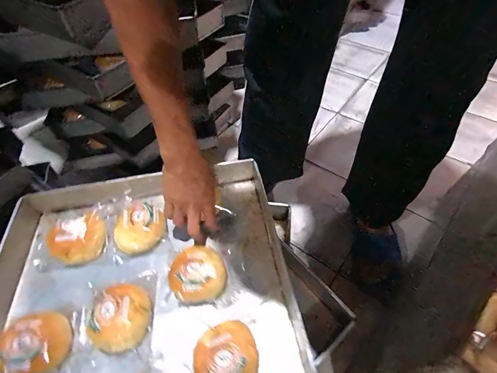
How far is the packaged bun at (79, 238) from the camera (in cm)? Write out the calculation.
Opposite edges: (45, 238), (106, 238)
True size ≈ 11.0 cm
Size in pixels = 106 - 45 = 61 px
Focal length ≈ 280 px
Depth = focal length · true size / size in pixels = 280 · 11.0 / 61 = 50.5 cm
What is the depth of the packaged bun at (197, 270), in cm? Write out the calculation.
Opposite edges: (196, 244), (196, 304)
True size ≈ 9.8 cm
Size in pixels = 304 - 244 = 60 px
Depth = focal length · true size / size in pixels = 280 · 9.8 / 60 = 45.7 cm
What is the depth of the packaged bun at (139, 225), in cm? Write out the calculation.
Opposite edges: (113, 230), (166, 230)
True size ≈ 9.8 cm
Size in pixels = 166 - 113 = 53 px
Depth = focal length · true size / size in pixels = 280 · 9.8 / 53 = 51.8 cm
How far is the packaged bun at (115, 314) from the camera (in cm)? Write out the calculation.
Opposite edges: (119, 283), (119, 353)
True size ≈ 10.5 cm
Size in pixels = 353 - 283 = 70 px
Depth = focal length · true size / size in pixels = 280 · 10.5 / 70 = 42.0 cm
